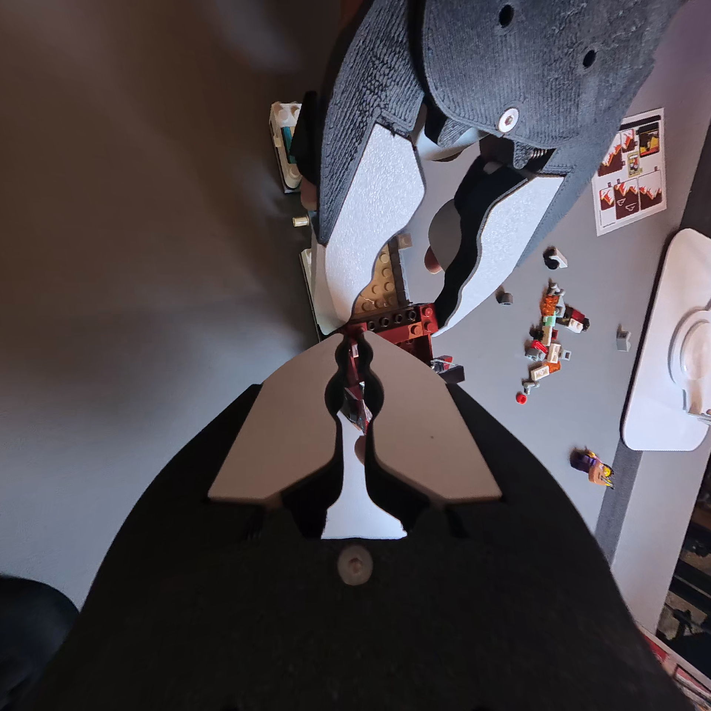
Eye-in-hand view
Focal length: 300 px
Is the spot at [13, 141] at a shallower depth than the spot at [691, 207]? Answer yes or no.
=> Yes.
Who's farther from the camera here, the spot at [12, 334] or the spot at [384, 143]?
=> spot at [12, 334]
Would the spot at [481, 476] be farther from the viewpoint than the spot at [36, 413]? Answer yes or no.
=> No.
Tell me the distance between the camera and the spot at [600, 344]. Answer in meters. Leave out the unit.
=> 0.28
